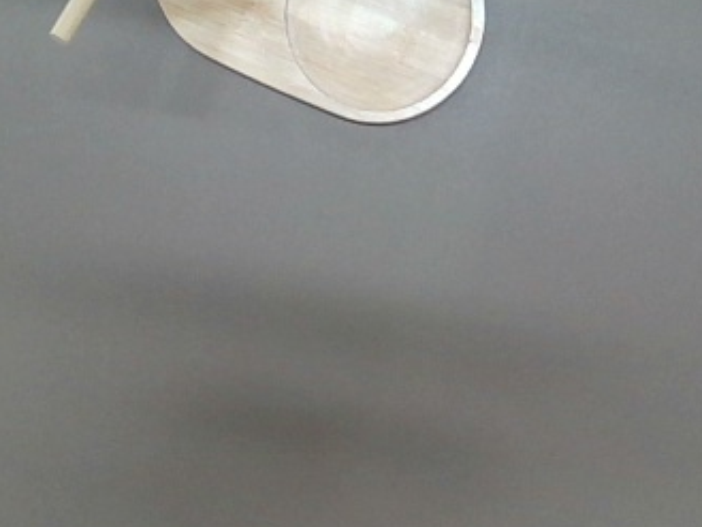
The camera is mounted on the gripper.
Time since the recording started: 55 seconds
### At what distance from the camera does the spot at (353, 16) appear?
20.9 in

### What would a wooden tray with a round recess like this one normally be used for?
Holding or serving things

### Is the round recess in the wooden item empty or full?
It looks empty in the part that can be seen.

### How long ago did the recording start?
The recording started 55 seconds ago.

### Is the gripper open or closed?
The gripper can't be clearly seen in this photo, so there's no telling whether it is open or closed.

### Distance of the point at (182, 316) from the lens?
22.4 in

